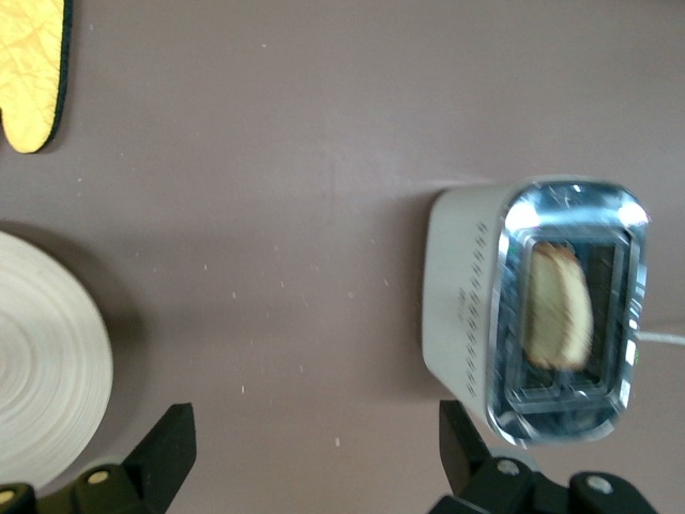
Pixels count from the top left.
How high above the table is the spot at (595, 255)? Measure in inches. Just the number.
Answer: 6.5
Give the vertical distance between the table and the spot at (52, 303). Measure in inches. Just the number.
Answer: 1.0
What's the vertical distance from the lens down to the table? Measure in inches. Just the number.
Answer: 19.5
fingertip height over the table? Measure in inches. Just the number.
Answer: 13.5
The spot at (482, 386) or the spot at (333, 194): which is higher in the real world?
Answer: spot at (482, 386)
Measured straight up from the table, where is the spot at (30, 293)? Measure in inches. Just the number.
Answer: 1.2
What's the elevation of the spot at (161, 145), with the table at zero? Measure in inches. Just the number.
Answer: 0.0
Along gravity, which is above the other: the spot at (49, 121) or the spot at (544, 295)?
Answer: spot at (544, 295)
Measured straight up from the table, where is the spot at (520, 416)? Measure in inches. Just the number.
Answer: 7.1
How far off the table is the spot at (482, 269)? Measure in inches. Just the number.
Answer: 6.0
